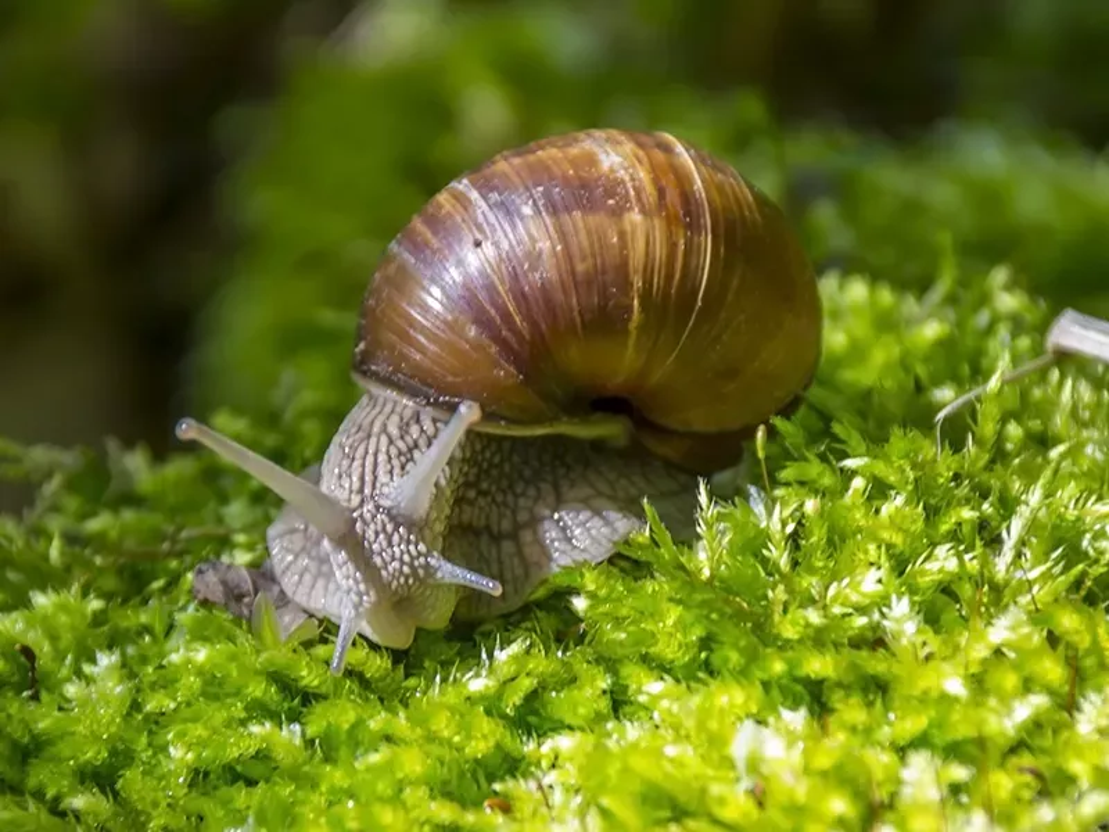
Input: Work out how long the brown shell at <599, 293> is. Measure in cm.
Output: 3.8
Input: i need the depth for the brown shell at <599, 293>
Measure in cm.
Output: 13.8
